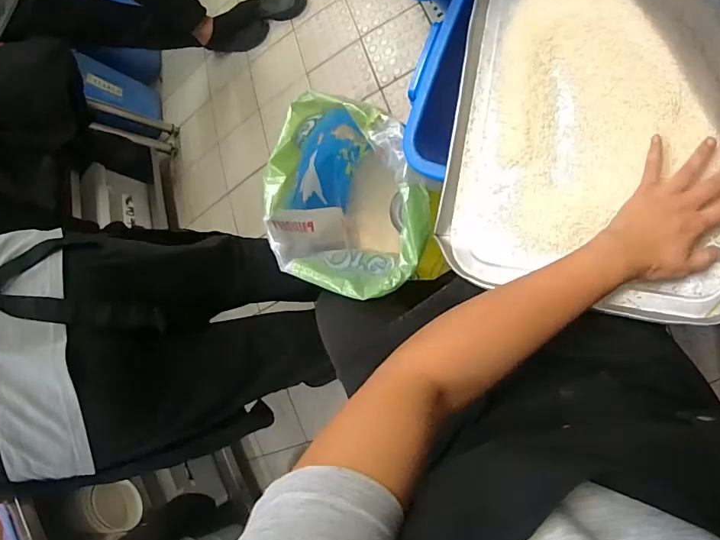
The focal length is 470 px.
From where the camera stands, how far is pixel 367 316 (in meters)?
0.649

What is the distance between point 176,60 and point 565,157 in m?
1.940

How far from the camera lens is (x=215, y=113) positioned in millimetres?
1674

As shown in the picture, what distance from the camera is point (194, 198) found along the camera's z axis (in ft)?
5.428

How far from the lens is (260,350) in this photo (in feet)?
2.861

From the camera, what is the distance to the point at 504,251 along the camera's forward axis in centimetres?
49.8

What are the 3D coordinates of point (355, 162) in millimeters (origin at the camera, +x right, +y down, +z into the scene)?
(-15, -223, 973)

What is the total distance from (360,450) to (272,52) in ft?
5.196

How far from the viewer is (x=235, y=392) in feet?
2.661

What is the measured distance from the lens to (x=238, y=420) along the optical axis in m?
0.822

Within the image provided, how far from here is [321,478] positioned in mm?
236

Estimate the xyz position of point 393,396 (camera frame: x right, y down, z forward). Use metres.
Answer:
(0.019, 0.078, 0.284)

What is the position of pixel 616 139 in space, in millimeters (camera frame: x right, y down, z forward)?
(264, -142, 430)

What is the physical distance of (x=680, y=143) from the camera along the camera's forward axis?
39.0 centimetres
